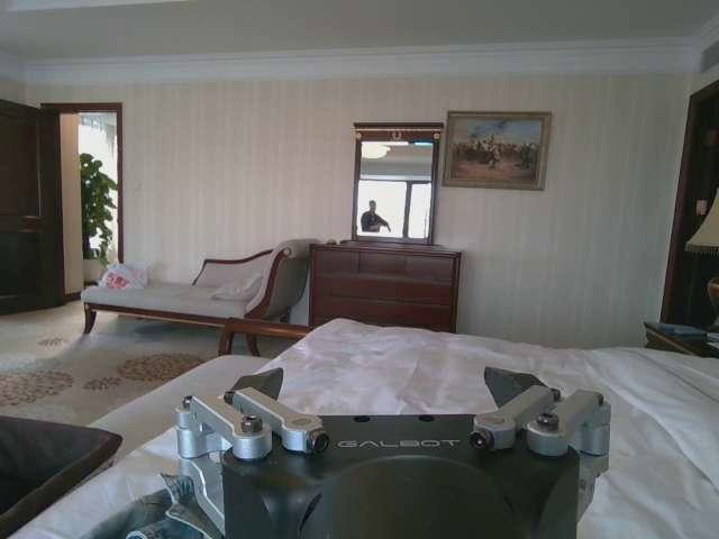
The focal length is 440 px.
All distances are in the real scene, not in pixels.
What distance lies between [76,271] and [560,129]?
16.582 feet

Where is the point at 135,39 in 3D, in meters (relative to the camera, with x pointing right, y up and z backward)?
(-1.870, 1.953, -3.630)

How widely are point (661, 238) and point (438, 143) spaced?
1.873m

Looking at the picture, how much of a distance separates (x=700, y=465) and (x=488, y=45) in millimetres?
3414

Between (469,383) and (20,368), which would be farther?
(20,368)

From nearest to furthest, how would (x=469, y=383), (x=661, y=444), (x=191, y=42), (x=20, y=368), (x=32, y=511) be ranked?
(x=32, y=511)
(x=661, y=444)
(x=469, y=383)
(x=20, y=368)
(x=191, y=42)

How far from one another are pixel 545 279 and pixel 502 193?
0.779m

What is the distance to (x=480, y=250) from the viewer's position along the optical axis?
12.100 feet

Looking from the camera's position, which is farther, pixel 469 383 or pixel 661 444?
pixel 469 383

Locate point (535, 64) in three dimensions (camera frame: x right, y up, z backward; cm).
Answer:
(136.2, 165.4, -344.0)

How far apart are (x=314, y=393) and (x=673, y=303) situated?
324.3cm

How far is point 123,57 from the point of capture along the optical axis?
160.57 inches

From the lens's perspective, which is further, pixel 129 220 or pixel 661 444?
pixel 129 220

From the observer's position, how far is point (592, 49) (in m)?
3.338

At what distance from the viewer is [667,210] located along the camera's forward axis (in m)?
3.349

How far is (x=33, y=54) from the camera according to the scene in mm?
4109

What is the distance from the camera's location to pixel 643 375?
51.51 inches

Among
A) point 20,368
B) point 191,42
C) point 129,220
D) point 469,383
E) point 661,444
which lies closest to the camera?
point 661,444

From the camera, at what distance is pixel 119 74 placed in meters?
4.201

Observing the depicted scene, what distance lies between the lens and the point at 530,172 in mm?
3532

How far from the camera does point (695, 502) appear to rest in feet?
2.526

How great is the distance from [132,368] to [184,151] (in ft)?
7.054

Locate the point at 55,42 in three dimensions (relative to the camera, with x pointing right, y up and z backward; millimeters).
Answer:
(-2616, 2001, -3759)
